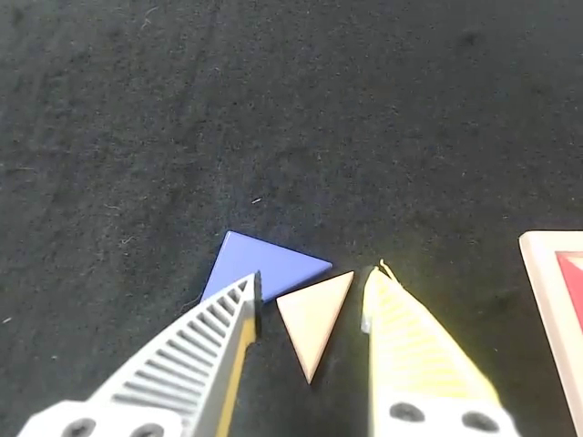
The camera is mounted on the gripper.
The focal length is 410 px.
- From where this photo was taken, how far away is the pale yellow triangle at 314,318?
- ~0.165 metres
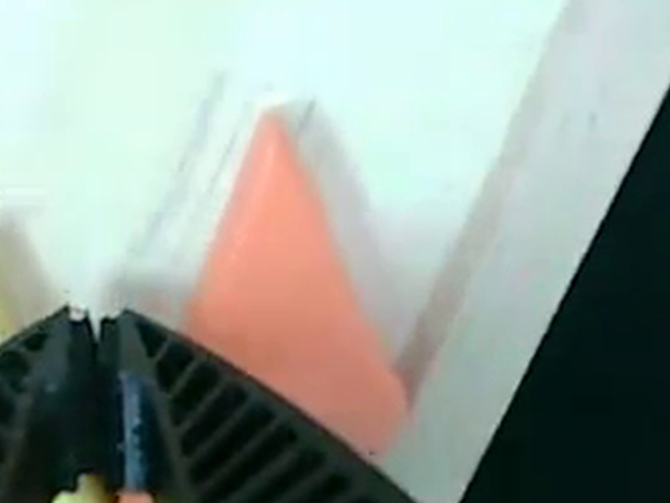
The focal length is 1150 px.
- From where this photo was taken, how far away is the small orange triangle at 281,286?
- ~0.124 metres
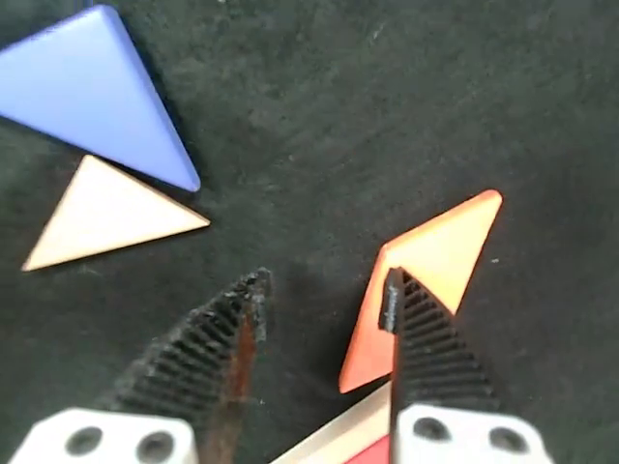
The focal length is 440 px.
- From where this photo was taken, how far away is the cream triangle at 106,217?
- ~0.121 metres
